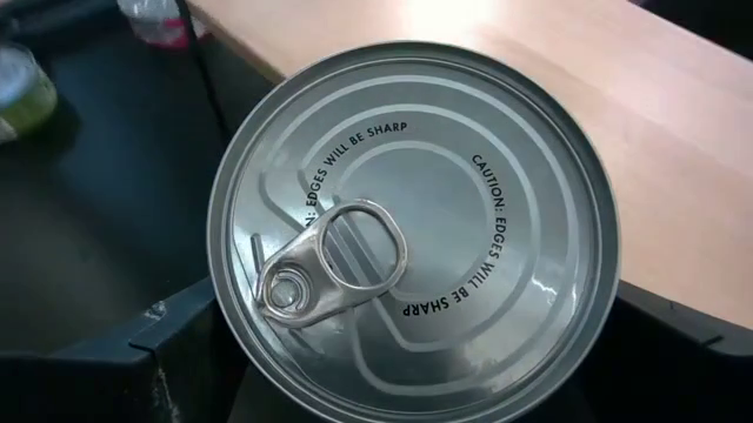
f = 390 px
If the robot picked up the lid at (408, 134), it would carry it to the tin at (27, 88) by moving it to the left in the frame.
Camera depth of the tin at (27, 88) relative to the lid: farther.
